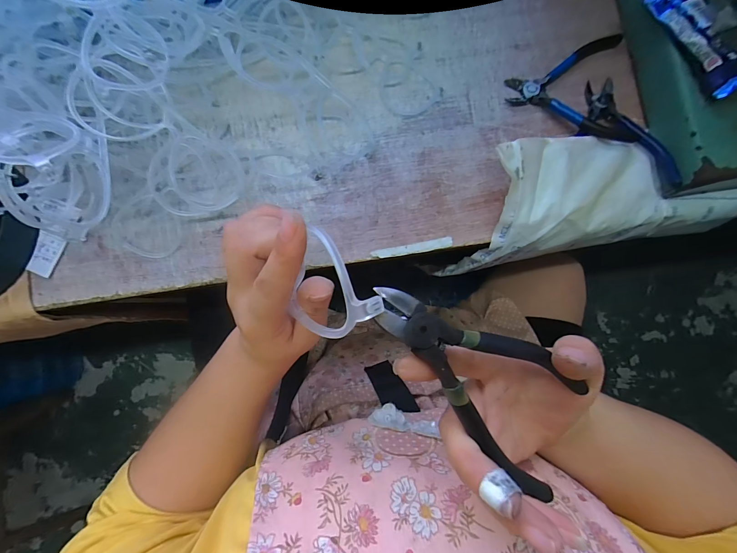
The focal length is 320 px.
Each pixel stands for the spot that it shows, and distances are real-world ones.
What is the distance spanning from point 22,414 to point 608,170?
146.2 centimetres

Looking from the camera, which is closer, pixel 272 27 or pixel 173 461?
pixel 173 461

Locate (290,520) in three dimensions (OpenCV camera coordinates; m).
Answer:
(-0.045, 0.141, 0.185)

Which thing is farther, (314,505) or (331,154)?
(331,154)

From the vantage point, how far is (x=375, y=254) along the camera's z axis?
30.6cm

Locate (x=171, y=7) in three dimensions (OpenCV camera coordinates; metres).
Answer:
(-0.159, -0.218, 0.258)

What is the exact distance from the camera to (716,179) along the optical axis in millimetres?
272

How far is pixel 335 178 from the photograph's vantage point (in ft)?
1.032

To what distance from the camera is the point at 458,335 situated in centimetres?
13.9

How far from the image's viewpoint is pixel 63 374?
3.244 ft

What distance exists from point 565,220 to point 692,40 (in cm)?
16.9

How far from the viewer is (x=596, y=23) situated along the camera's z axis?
321 mm

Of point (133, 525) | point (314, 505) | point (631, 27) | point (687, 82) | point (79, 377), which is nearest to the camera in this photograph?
point (314, 505)

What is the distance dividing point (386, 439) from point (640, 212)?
30.9 centimetres

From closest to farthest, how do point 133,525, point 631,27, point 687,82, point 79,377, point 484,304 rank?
point 133,525 < point 687,82 < point 631,27 < point 484,304 < point 79,377

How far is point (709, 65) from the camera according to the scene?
0.259m

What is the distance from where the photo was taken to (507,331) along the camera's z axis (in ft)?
1.579

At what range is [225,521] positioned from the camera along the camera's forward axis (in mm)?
216

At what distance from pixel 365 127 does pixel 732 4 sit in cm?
32.8

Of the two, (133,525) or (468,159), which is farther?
(468,159)

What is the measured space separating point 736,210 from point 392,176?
0.337 m

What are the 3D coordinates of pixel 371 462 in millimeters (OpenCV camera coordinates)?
(2, 121, 208)

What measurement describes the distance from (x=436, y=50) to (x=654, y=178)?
0.245 m
